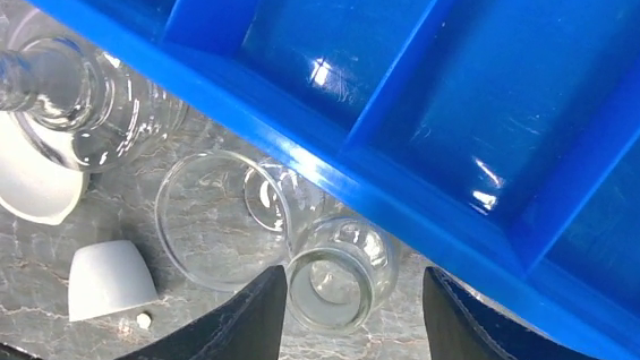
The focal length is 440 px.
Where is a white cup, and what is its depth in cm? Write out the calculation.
Pixel: (109, 281)
Edge pixels: (97, 243), (114, 311)
Span in the image = sqrt((114 - 97)^2 + (311 - 243)^2) = 70 px
Physical span ≈ 3.8 cm
Distance = focal length * physical span / span in the image = 440 * 3.8 / 70 = 23.9 cm
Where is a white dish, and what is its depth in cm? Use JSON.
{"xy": [41, 191], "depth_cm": 24.6}
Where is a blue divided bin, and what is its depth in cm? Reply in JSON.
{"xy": [512, 103], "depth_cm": 20.5}
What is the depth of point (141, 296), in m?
0.239
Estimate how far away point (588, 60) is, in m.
0.196
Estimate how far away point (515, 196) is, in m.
0.214
